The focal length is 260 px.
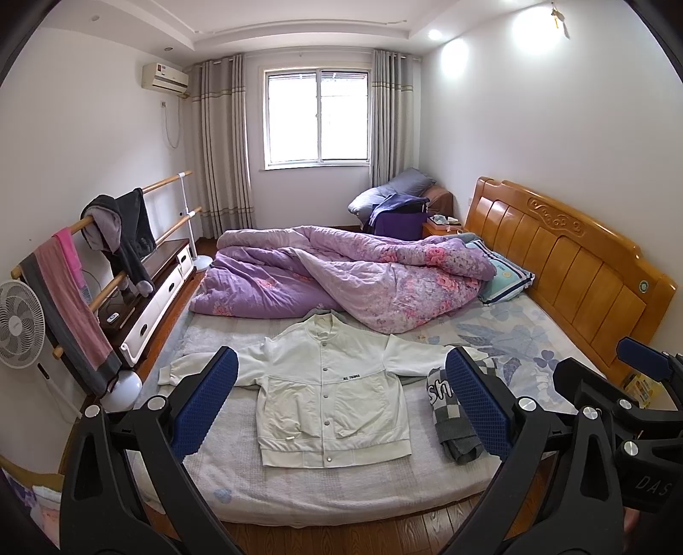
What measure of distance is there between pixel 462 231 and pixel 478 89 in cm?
143.0

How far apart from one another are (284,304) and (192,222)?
2678 mm

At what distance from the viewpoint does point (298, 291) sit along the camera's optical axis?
132.3 centimetres

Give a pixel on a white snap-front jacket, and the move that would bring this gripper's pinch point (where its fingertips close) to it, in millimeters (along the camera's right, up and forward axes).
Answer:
(331, 384), offset (-32, -360, 772)

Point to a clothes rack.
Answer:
(109, 290)

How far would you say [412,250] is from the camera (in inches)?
56.21

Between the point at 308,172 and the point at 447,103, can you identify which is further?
the point at 308,172

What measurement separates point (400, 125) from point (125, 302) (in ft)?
12.25

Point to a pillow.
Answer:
(504,278)

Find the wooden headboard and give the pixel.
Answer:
(568, 265)

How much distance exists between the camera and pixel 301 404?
2.684ft

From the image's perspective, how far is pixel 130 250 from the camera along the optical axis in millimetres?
1387

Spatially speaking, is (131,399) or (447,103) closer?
(131,399)

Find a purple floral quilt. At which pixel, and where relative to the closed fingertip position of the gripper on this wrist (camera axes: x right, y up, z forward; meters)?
[342,278], offset (0.009, 0.026, 1.166)

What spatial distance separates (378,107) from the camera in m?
2.97

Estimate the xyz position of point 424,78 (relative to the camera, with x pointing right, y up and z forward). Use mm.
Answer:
(1154, 2721, 2739)

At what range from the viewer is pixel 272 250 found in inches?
61.96

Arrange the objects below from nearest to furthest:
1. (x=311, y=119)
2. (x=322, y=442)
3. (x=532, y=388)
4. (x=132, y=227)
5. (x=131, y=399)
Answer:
(x=322, y=442) < (x=532, y=388) < (x=131, y=399) < (x=132, y=227) < (x=311, y=119)

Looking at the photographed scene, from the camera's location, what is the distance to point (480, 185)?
1.96 m

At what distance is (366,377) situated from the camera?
92.9cm

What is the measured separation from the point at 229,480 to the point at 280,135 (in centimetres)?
365.8

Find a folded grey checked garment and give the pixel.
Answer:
(448, 416)

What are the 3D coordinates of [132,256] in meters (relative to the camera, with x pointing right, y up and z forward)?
(-1.441, 0.138, 1.409)
